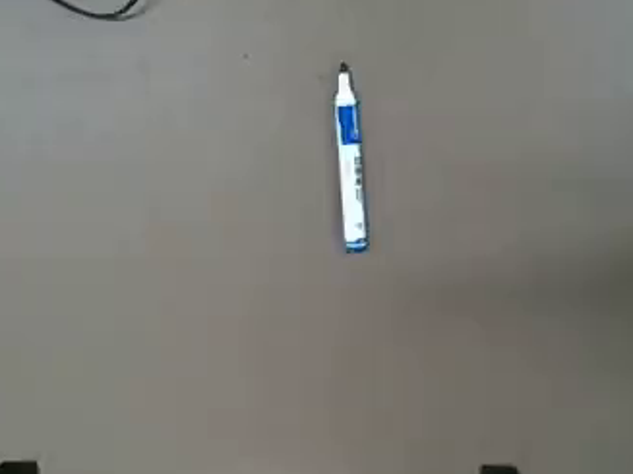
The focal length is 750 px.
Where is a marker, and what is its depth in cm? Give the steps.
Pixel: (353, 165)
Edges: (344, 64), (356, 251)
Apparent size = sqrt((356 - 344)^2 + (251 - 64)^2) = 187 px
Real size: about 13.6 cm
Depth = focal length * real size / apparent size = 750 * 13.6 / 187 = 54.5 cm
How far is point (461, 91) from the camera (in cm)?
54.3
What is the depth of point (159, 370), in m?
0.586
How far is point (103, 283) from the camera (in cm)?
57.8
